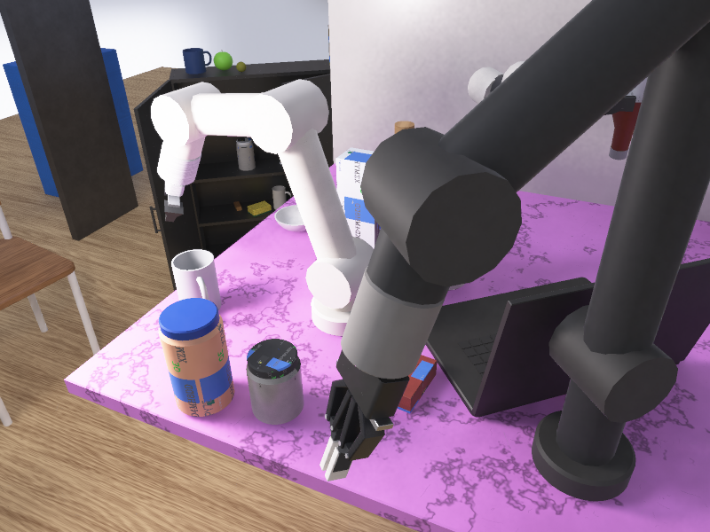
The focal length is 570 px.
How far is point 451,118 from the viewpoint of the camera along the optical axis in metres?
1.364

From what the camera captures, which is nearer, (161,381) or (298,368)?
(298,368)

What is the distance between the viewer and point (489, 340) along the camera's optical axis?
88.9 cm

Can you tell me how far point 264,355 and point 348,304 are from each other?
0.213 meters

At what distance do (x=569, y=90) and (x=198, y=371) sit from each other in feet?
1.809

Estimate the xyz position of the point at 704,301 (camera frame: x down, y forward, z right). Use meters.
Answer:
(0.046, 0.746, 0.460)

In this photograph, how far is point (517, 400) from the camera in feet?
2.533

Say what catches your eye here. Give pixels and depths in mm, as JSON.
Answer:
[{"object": "jar", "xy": [274, 381], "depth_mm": 719}, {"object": "mug", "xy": [196, 278], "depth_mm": 924}]

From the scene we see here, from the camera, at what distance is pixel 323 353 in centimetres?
88.6

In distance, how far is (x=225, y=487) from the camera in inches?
69.93

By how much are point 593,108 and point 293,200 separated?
100.7 cm

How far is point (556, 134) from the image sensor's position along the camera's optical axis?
39.2 centimetres

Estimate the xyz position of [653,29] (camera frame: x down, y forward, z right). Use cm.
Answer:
(-15.8, 37.9, 20.0)

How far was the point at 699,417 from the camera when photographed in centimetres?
76.7

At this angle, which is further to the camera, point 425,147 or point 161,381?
point 161,381

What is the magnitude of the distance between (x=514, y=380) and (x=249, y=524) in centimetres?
123.1

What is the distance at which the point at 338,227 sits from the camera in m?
0.861
